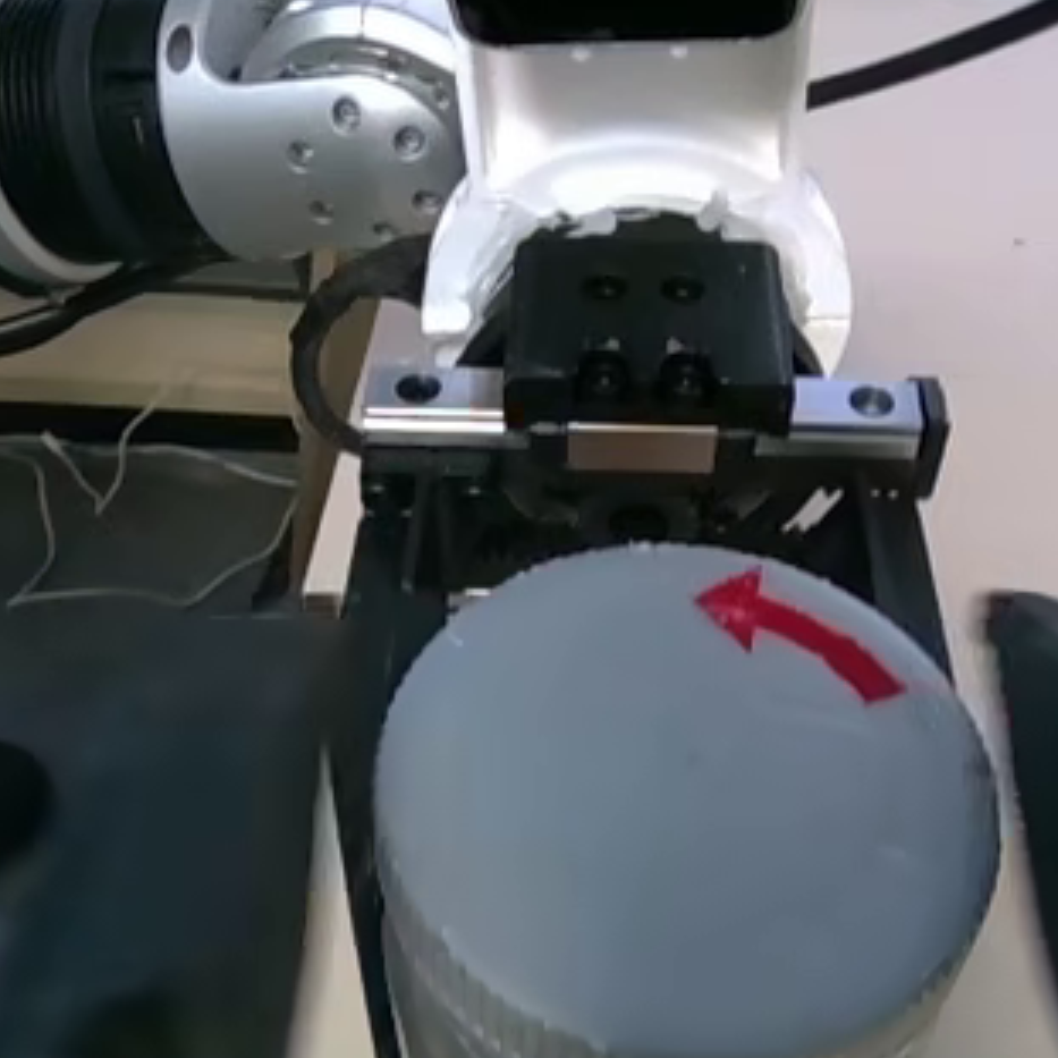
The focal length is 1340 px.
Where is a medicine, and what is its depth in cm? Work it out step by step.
Position in the image: (688, 828)
Opposite edges: (382, 872), (995, 872)
Apparent span = 995 - 382 = 613 px
Actual span ≈ 4.8 cm
Distance from the camera = focal length * actual span / apparent span = 1340 * 4.8 / 613 = 10.5 cm
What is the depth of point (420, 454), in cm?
17.4
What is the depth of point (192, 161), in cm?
25.4
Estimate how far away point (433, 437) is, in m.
0.172
